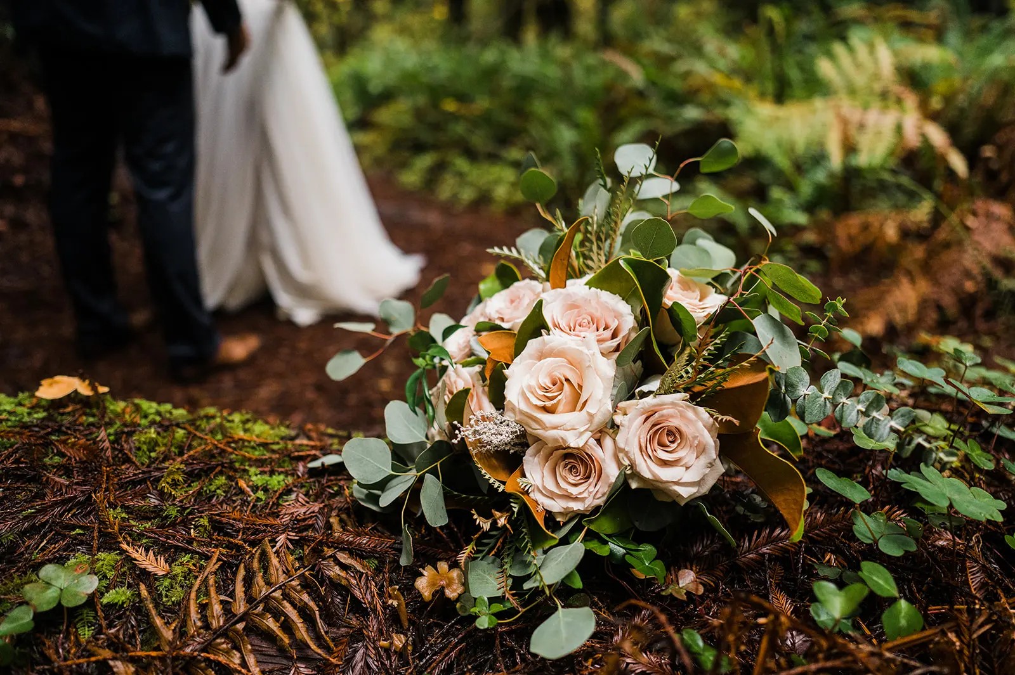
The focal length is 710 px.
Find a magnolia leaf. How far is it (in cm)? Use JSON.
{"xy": [767, 475], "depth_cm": 62.3}
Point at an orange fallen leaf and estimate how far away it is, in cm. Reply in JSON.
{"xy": [67, 387], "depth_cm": 83.7}
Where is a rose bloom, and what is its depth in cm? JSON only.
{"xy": [668, 446], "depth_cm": 60.2}
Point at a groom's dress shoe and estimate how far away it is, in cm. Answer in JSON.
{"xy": [221, 359], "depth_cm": 170.7}
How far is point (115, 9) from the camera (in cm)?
132.0
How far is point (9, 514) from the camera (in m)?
0.671
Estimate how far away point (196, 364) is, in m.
1.661
